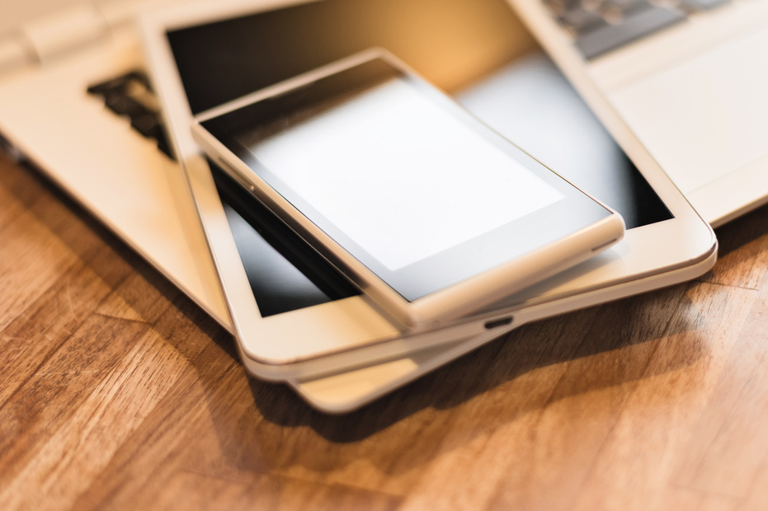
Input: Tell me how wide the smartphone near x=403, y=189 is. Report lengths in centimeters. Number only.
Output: 6.1
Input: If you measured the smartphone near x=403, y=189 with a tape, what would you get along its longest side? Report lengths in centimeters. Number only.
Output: 11.9
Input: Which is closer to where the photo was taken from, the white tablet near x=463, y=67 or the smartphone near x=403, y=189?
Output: smartphone
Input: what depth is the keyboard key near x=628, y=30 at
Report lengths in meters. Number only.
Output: 0.495
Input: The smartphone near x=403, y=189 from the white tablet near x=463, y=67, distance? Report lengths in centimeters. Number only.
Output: 7.8
